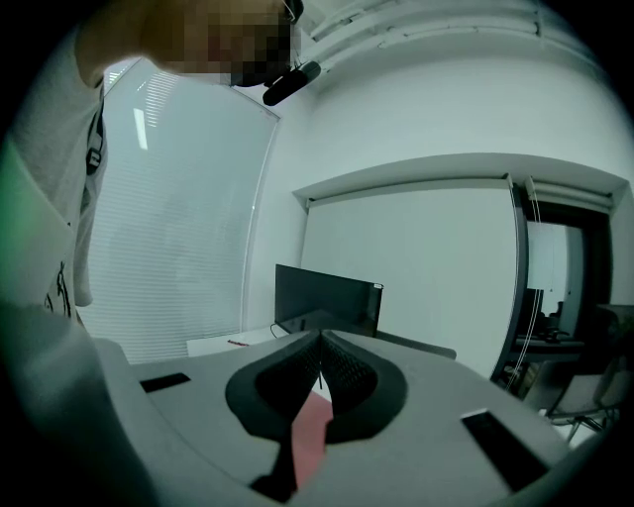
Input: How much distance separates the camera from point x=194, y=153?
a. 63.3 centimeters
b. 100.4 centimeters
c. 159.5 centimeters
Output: a
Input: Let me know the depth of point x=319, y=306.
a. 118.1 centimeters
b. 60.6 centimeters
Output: b
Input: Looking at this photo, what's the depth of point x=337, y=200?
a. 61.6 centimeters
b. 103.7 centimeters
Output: b
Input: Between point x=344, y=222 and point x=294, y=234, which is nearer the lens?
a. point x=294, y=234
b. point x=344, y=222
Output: b
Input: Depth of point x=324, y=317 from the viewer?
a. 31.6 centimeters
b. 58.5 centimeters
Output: b
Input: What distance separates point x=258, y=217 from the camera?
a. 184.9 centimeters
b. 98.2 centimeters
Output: b
